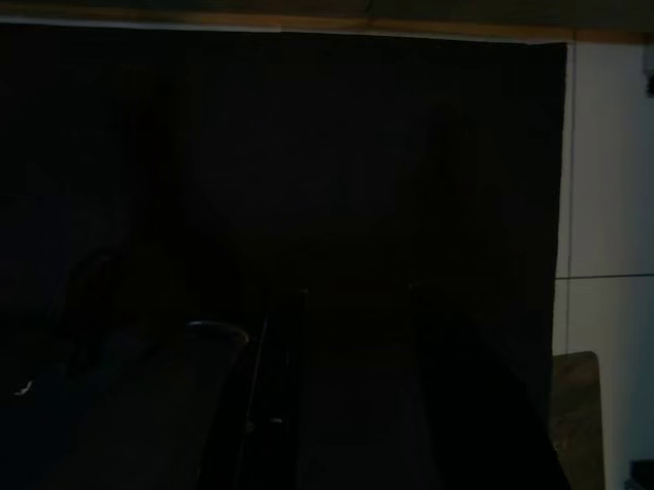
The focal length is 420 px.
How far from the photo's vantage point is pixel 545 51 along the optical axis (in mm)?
707

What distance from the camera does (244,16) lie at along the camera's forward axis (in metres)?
0.601

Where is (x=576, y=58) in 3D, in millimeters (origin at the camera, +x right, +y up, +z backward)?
(436, 311, -711)

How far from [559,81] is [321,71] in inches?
16.36

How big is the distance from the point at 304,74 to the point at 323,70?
3.3 cm

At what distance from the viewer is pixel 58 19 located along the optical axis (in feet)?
1.965

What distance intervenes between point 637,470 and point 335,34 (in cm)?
98.5

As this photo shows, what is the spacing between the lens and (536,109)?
715 mm

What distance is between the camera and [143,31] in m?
0.649

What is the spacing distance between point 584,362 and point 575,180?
0.337 metres

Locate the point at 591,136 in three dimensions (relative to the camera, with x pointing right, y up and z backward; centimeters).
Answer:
(47.0, 18.0, -72.5)

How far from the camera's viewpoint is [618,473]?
2.575 ft

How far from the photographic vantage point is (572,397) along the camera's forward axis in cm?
75.7

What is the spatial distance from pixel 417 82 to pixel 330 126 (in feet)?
0.541

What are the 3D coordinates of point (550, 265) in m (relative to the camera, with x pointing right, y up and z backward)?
(0.401, -0.050, -0.733)

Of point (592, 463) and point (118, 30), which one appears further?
point (592, 463)

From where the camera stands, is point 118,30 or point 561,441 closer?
point 118,30

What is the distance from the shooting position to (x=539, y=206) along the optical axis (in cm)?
72.6

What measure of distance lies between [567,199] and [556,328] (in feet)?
0.765

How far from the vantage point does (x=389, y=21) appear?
0.632m
